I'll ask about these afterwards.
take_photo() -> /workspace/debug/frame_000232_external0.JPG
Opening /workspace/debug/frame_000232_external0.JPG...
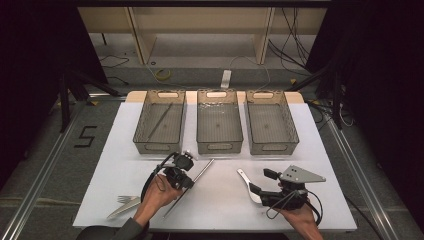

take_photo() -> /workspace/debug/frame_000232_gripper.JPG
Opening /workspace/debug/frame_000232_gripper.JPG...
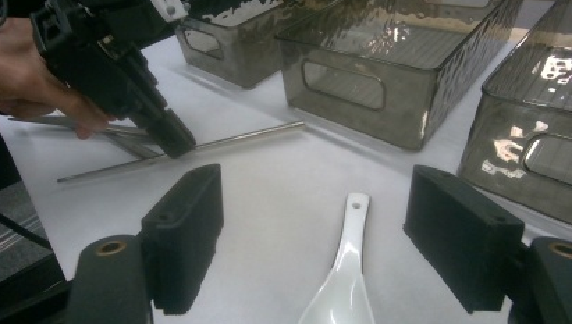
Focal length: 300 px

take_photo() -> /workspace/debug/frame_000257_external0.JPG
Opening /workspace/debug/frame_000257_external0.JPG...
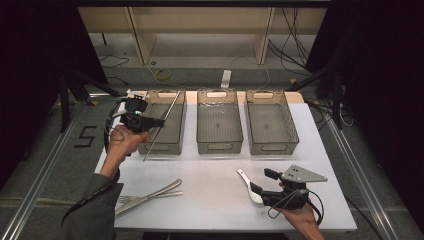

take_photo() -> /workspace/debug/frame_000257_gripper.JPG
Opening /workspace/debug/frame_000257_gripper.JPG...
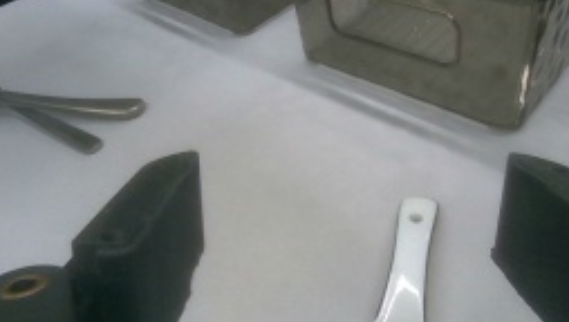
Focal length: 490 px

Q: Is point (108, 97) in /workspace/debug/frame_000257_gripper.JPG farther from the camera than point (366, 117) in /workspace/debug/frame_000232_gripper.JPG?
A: yes
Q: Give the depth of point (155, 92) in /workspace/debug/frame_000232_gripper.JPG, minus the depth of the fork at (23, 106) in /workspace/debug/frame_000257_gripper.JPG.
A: -3.5 in
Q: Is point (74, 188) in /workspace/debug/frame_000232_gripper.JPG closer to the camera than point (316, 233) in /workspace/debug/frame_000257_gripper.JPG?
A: no
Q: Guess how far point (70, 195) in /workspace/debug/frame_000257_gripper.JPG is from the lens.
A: approx. 11.0 in
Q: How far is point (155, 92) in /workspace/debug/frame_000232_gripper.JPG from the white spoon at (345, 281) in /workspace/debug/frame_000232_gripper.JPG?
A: approx. 8.3 in
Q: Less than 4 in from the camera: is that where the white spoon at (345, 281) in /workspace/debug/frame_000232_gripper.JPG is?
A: no
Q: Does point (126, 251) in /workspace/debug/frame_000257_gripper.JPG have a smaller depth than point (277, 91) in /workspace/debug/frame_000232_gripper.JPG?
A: yes
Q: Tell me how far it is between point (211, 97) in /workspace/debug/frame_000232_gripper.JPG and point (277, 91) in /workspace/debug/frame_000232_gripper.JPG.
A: approx. 3.2 in
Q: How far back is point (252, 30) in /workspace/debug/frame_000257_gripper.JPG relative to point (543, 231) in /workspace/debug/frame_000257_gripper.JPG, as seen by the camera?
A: approx. 11.5 in
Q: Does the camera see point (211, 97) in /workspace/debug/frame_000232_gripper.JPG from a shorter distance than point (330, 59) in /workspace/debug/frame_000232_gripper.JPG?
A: no
